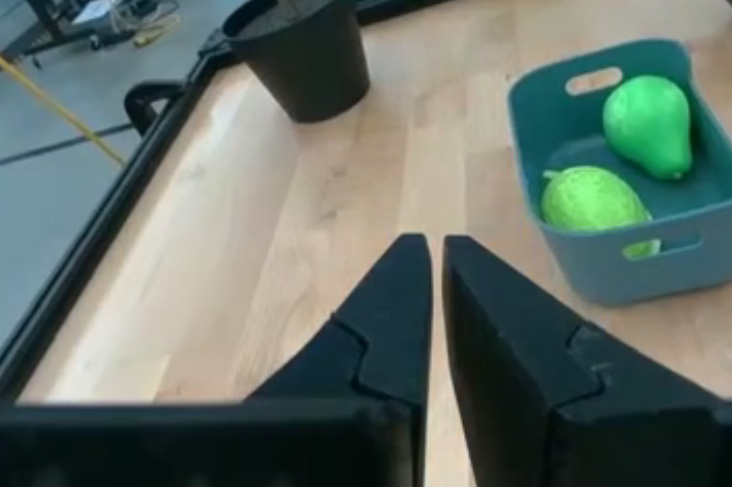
[request] Seen through the back of a slide of this image, which side holds the bright green fruit at pixel (648, 112), left or right?
[reply] left
[request] To set a cup down as far from the bright green fruit at pixel (648, 112) as possible, which side of the image should it go on, left or right?
[reply] left
